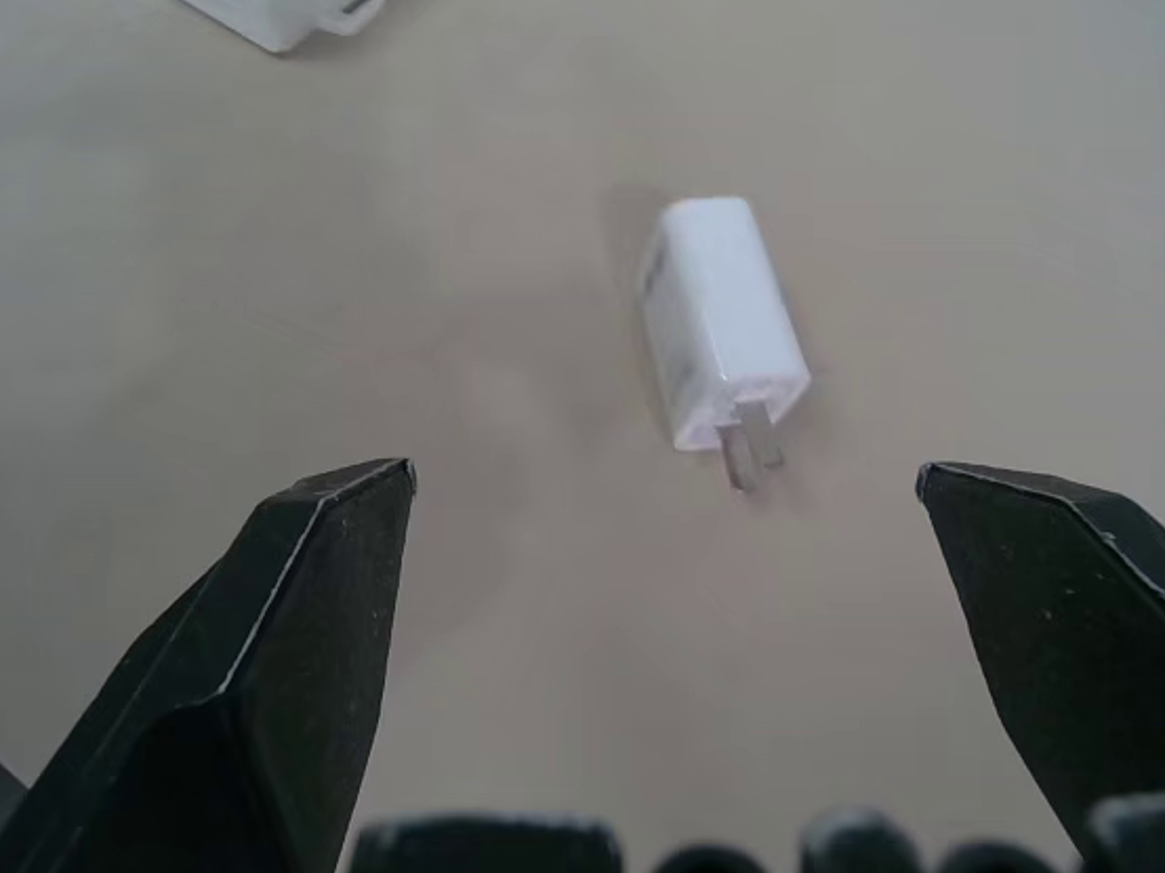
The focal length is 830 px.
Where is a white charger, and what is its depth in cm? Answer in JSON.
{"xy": [726, 352], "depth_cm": 17.9}
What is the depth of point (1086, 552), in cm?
7.1
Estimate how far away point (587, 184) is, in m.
0.238
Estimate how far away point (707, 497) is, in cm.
20.5
